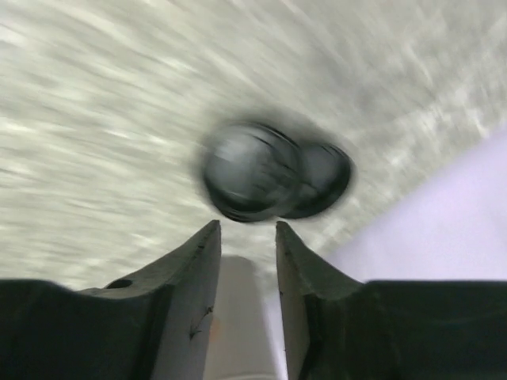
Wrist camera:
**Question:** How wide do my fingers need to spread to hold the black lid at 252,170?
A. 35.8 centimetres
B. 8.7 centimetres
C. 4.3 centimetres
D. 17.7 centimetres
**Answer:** B

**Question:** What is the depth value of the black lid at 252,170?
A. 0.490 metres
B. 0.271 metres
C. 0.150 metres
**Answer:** B

